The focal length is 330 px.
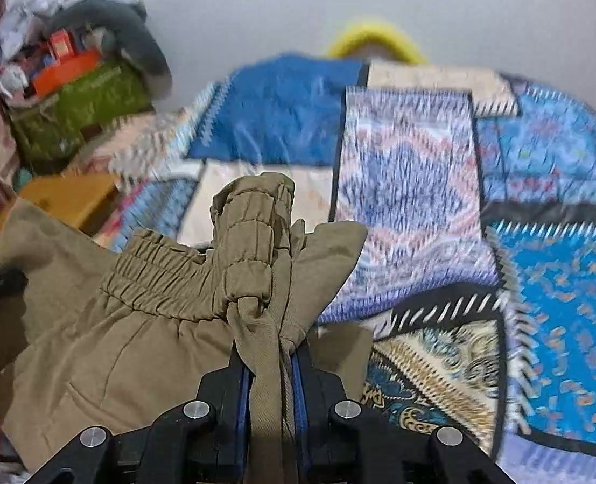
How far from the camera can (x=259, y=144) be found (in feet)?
1.326

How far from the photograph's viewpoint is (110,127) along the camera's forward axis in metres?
0.778

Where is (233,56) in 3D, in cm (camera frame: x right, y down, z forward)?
(-23.7, -74.4, 116.6)

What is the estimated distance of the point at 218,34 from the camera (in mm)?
1105

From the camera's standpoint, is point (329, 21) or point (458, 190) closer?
point (458, 190)

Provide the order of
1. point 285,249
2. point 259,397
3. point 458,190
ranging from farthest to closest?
point 458,190, point 285,249, point 259,397

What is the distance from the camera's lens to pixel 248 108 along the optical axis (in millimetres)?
429

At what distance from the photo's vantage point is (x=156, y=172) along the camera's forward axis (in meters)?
0.417

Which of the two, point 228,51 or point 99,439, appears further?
point 228,51

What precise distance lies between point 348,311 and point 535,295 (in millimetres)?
157

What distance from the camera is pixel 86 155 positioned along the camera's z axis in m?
0.694

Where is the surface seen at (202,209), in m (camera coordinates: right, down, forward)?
(-0.109, -0.039, 0.373)

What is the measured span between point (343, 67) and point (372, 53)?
72.8 cm

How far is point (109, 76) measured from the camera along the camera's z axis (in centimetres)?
109.2

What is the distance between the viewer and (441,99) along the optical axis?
380 millimetres

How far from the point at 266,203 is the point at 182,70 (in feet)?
4.645

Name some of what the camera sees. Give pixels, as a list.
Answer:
- elastic waistband [167, 275]
- bed [571, 259]

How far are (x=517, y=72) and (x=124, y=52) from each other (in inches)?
59.68
